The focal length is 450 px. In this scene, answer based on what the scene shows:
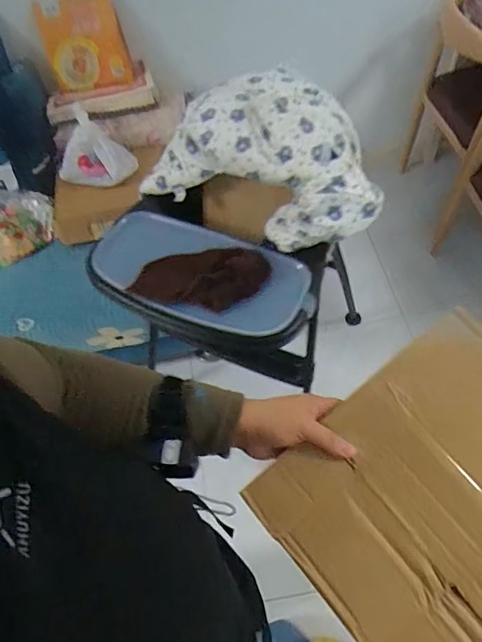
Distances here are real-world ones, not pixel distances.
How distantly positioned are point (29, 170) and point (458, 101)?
1523 mm

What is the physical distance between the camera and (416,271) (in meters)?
1.66

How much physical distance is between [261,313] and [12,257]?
2.857 feet

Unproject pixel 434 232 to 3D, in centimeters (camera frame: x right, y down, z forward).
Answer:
(71.3, -32.4, 165.6)

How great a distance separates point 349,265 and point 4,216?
4.219 ft

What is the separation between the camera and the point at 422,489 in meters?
0.43

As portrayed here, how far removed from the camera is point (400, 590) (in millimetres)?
416

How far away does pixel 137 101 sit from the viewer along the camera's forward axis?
1.34 metres

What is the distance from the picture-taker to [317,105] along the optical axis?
2.754 feet

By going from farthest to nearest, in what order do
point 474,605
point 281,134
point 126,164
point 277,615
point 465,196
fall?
point 465,196 > point 126,164 > point 277,615 > point 281,134 > point 474,605

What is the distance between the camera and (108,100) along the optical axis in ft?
4.35

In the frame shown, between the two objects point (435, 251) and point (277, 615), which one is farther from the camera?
point (435, 251)

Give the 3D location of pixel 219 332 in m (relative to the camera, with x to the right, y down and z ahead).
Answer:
(-0.038, 0.020, 0.782)

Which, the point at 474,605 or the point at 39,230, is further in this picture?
the point at 39,230

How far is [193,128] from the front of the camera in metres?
0.83

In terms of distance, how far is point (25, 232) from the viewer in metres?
1.30

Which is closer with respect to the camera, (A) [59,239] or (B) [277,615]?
(B) [277,615]

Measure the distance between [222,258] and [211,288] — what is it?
0.192ft

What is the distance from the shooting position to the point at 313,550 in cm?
43.1

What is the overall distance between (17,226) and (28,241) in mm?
57

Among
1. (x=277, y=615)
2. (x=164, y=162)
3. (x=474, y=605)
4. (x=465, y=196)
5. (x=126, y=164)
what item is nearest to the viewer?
(x=474, y=605)

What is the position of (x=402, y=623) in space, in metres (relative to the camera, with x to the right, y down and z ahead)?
(0.146, 0.275, 0.408)

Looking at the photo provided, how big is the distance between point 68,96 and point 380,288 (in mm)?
1238
